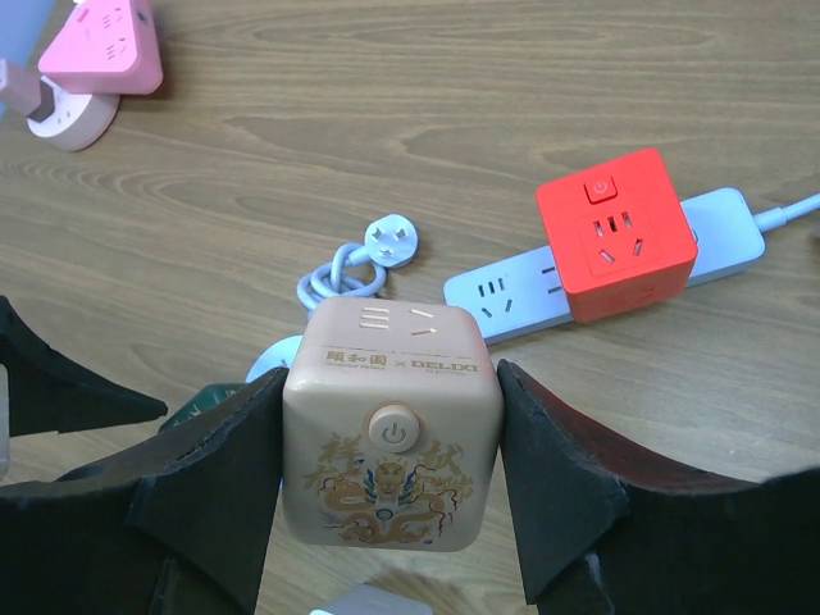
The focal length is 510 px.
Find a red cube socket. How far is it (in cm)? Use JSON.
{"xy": [624, 249], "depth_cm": 22.7}
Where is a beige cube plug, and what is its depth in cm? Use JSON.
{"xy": [393, 402], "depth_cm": 12.3}
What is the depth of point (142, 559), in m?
0.068
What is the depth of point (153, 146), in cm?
49.1
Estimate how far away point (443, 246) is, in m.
0.356
